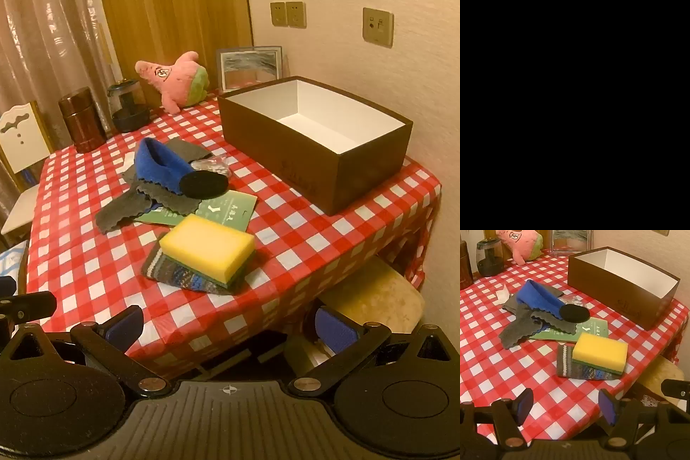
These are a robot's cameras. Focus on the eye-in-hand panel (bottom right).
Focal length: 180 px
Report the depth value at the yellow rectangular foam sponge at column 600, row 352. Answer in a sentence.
Its depth is about 352 mm.
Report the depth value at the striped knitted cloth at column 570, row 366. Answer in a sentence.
Its depth is about 367 mm.
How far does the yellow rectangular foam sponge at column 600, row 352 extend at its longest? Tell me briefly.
Roughly 111 mm.
